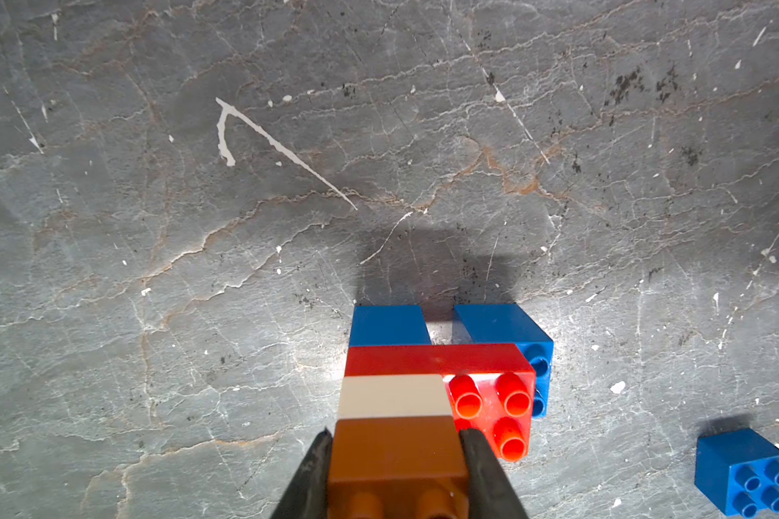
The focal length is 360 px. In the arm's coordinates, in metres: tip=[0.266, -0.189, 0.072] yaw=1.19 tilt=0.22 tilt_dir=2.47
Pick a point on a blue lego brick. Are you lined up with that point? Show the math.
Blue lego brick: at (743, 476)
Spot straight below the gripper: (401, 460)
Gap right in the image ≈ 0.177 m
Gap up in the image ≈ -0.073 m
Image right, in the arm's axes = (cos(yaw), sin(yaw)) = (cos(1.19), sin(1.19)) = (0.372, 0.928)
Image up, in the arm's axes = (-sin(yaw), cos(yaw)) = (-0.928, 0.372)
Move = gap right × image right + gap up × image up = 0.177 × (0.372, 0.928) + (-0.073) × (-0.928, 0.372) = (0.134, 0.137) m
Target = tip + move = (0.266, -0.189) + (0.134, 0.137) = (0.400, -0.052) m
Distance to move = √(0.134² + 0.137²) = 0.192 m
Lined up (within 0.02 m)? 0.192 ≥ 0.02, so no
